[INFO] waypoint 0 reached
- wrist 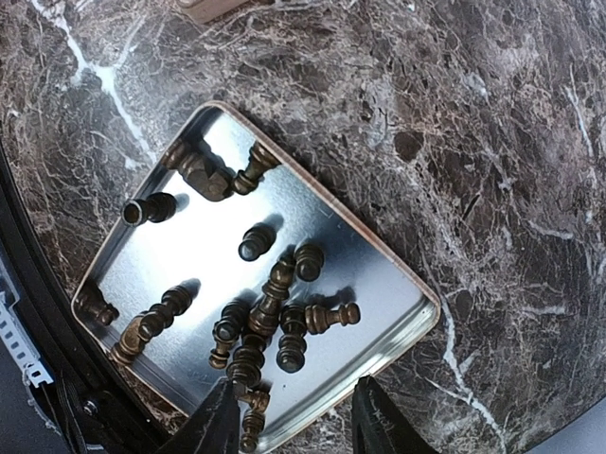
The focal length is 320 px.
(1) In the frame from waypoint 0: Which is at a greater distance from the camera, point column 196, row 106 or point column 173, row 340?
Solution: Point column 173, row 340
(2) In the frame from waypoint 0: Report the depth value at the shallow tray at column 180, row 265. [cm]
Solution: Around 17.8cm
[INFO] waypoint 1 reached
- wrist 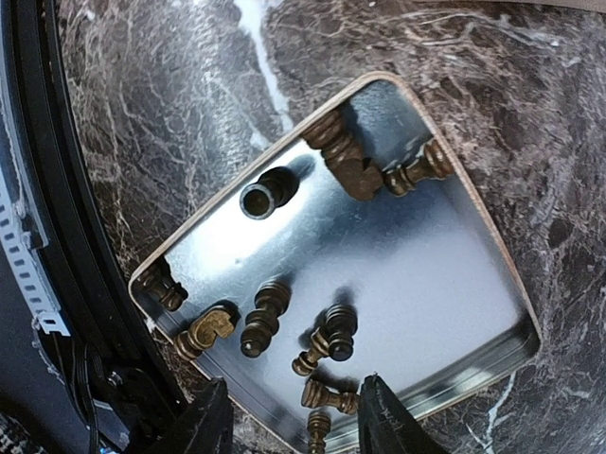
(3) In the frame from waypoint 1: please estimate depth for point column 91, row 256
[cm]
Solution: Around 17.3cm
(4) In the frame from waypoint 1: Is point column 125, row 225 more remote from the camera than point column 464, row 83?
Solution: Yep
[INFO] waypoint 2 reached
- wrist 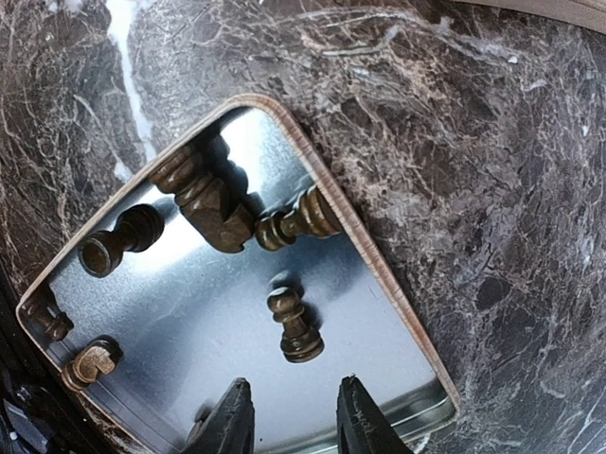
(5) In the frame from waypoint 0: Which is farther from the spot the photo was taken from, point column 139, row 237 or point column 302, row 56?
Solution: Point column 139, row 237
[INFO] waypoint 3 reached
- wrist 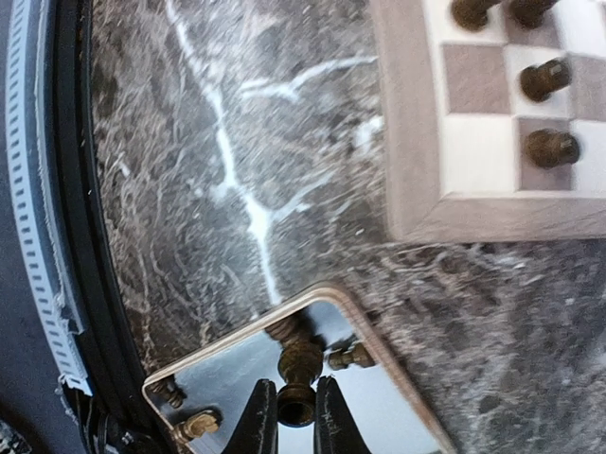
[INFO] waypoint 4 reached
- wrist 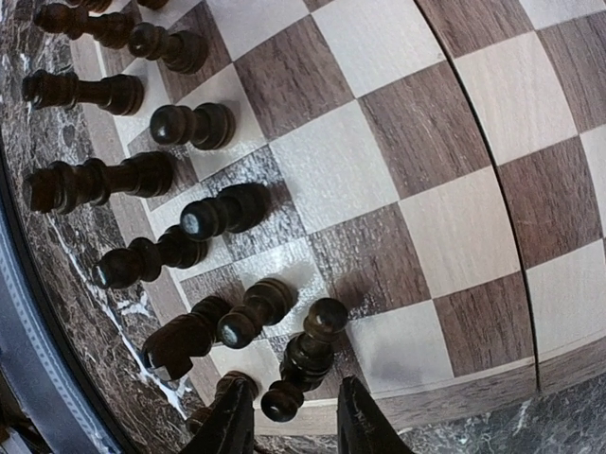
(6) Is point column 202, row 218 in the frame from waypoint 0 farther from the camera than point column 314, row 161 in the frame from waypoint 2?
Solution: Yep
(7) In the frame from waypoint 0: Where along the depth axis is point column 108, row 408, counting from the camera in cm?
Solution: Around 20.7cm
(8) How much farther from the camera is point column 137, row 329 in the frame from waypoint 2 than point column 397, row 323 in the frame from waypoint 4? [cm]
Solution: 4.0cm
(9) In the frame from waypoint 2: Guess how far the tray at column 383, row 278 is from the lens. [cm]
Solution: Around 10.1cm
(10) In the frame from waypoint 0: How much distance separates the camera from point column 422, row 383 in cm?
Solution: Around 18.2cm
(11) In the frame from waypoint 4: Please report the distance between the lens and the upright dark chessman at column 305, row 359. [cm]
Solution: Around 9.4cm
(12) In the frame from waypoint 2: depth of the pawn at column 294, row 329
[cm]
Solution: Around 11.3cm
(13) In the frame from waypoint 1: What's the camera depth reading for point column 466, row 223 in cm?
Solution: Around 13.2cm
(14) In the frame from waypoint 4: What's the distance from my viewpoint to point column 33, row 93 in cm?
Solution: Around 7.2cm
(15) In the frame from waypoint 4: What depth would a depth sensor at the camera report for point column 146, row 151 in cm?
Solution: Around 11.7cm
